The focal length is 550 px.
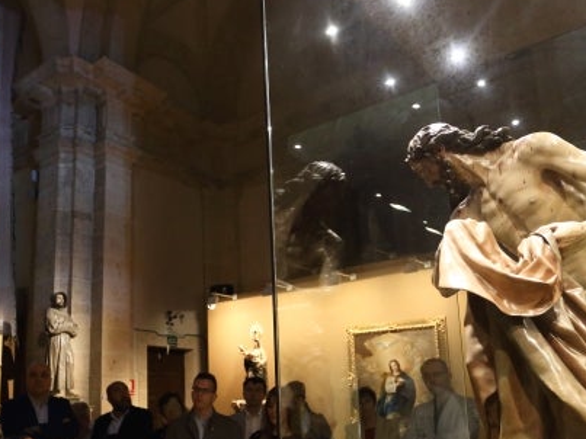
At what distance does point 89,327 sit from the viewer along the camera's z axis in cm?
797

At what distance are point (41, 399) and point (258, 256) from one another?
279 inches

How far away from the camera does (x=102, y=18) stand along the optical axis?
371 inches

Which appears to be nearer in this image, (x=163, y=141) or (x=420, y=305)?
(x=420, y=305)

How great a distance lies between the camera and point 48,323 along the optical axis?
7.27m

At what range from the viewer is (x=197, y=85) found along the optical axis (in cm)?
1151

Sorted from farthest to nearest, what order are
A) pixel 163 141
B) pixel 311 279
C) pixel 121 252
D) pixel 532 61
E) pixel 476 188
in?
pixel 163 141, pixel 121 252, pixel 532 61, pixel 311 279, pixel 476 188

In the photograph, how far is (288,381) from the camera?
7.63 ft

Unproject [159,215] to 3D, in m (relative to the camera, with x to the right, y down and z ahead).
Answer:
(-2.50, -0.05, 9.97)

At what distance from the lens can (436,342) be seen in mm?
3157

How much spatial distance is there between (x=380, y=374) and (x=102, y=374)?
6.15 metres

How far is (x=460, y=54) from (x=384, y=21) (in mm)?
443

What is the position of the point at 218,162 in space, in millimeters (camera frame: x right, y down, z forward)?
(-1595, -1132, 11498)

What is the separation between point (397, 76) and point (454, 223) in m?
1.55

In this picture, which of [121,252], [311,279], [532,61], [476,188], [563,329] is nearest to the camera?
[563,329]

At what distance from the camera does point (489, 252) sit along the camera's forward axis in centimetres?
185

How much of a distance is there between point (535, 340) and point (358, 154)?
169 cm

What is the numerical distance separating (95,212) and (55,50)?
2.73 metres

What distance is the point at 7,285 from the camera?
24.0ft

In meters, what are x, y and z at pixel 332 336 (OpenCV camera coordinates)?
(0.18, 0.57, 2.68)

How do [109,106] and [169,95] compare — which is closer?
[109,106]

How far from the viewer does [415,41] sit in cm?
336
